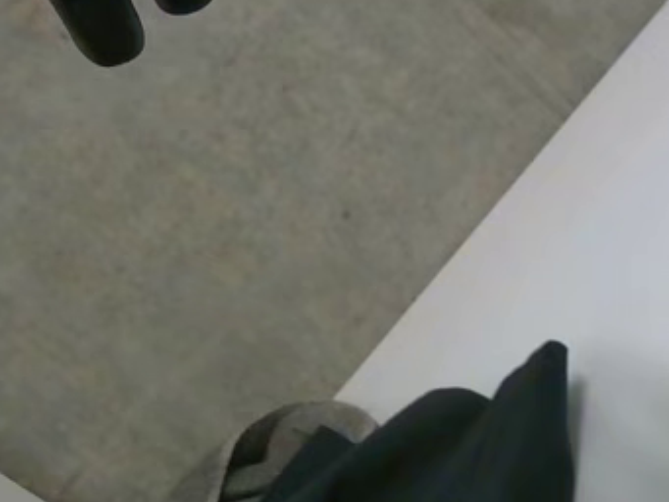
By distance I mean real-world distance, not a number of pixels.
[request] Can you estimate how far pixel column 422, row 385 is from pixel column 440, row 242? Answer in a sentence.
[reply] I get 186mm.
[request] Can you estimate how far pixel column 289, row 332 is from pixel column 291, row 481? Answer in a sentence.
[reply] I get 273mm.
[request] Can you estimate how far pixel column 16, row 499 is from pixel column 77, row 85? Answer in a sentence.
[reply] I get 349mm.
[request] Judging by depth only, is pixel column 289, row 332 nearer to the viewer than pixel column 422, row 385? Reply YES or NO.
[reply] NO
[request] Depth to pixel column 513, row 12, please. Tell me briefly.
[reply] 677mm.
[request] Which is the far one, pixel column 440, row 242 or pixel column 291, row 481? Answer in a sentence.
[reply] Pixel column 440, row 242, it's more distant.
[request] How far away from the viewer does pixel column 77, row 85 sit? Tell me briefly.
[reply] 651mm.
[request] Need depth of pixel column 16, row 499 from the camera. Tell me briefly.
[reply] 675mm from the camera.
